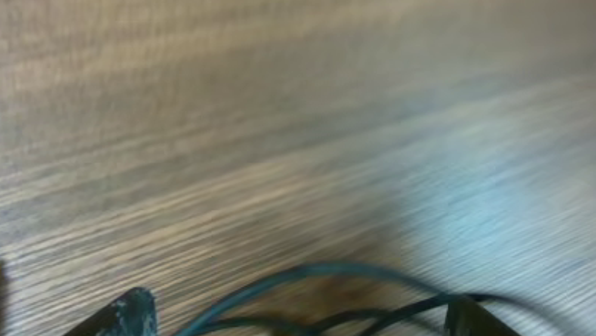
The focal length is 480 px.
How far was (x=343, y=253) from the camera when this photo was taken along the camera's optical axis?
211 mm

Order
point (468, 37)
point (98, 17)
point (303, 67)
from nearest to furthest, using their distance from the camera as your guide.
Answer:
1. point (98, 17)
2. point (303, 67)
3. point (468, 37)

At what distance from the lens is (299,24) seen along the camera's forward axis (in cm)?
22.4

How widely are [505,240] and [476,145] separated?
0.049 m

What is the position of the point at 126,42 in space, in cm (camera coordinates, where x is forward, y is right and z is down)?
(19.8, -7.1, -5.2)

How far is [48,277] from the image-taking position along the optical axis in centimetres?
17.5

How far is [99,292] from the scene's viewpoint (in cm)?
18.0

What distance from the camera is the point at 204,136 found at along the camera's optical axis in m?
0.201

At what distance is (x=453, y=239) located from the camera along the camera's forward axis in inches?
9.02

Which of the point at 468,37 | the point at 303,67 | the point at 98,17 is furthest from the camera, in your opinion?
the point at 468,37

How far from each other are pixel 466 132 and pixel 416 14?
67mm

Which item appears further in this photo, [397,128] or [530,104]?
[530,104]

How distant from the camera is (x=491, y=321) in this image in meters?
0.080

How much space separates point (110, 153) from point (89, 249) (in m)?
0.037

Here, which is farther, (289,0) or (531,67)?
(531,67)

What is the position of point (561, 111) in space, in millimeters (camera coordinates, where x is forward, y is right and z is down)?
(265, 148, -32)

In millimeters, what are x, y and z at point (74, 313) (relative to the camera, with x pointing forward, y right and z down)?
(176, -81, 52)

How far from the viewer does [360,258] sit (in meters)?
0.213

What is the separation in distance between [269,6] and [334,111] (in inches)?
2.27

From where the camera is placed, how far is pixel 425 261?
0.223 metres

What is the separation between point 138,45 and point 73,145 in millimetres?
49

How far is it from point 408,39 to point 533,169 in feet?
0.314

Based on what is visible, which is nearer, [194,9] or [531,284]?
[194,9]
